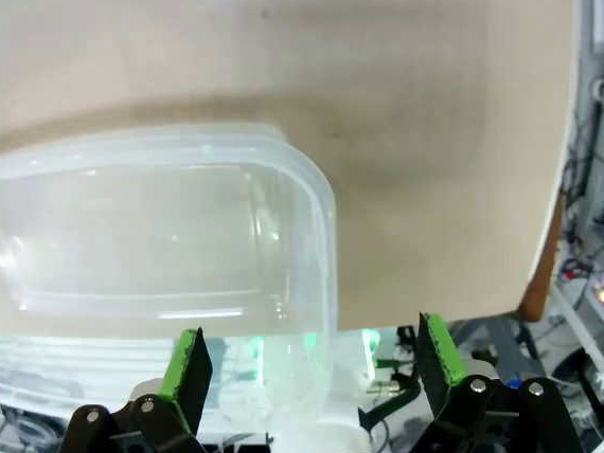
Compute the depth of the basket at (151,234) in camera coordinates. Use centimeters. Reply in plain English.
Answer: The basket at (151,234) lies at roughly 27.5 centimeters from the camera.
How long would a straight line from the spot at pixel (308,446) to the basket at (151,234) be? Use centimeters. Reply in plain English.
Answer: A string stretched from the spot at pixel (308,446) to the basket at (151,234) would measure 24.9 centimeters.
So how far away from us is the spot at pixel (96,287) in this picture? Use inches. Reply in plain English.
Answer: In this image, the depth of the spot at pixel (96,287) is roughly 11.8 inches.
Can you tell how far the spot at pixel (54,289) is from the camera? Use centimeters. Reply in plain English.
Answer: The distance from the camera to the spot at pixel (54,289) is 30.1 centimeters.
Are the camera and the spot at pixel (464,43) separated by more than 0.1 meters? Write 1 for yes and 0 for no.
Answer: 1
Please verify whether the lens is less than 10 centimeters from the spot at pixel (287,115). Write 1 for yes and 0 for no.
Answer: 0
